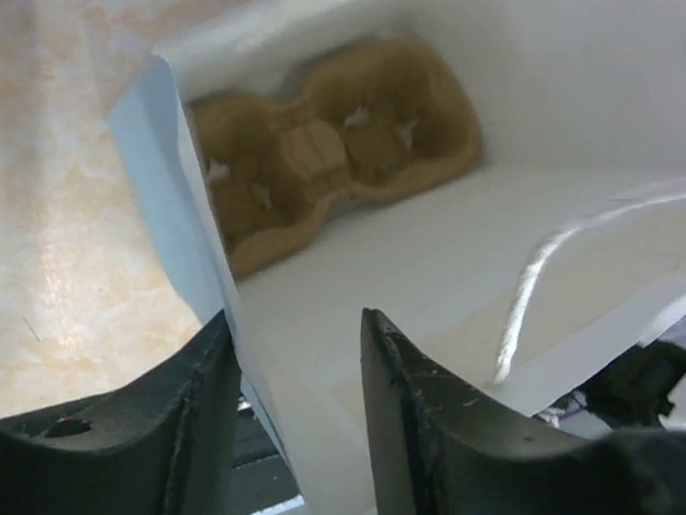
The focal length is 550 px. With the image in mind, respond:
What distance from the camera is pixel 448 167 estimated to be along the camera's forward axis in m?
0.310

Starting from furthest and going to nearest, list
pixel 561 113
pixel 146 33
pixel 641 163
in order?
pixel 146 33 → pixel 561 113 → pixel 641 163

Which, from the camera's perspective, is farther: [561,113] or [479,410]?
[561,113]

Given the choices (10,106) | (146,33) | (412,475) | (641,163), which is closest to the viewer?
(412,475)

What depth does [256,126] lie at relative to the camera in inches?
12.04

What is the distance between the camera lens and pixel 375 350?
0.389 feet

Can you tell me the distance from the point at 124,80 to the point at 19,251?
0.408 feet

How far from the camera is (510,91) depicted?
0.298 m

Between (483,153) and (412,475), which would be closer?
(412,475)

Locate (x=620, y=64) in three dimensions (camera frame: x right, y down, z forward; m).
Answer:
(0.119, -0.083, 0.247)

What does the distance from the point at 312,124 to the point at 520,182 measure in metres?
0.116

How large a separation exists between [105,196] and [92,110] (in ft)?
0.176

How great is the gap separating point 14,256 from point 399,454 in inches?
12.54

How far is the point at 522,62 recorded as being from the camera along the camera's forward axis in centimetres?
28.6

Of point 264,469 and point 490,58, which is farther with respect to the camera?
point 264,469

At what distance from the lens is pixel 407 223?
0.923ft

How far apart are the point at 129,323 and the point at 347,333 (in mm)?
225

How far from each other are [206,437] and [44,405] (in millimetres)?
336

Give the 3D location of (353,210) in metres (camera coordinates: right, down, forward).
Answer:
(0.005, -0.026, 0.309)

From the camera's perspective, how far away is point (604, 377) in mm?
524

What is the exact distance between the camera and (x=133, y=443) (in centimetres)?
5.9

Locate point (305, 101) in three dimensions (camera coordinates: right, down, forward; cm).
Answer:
(-2.2, -8.9, 31.6)

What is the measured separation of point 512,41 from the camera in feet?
0.938
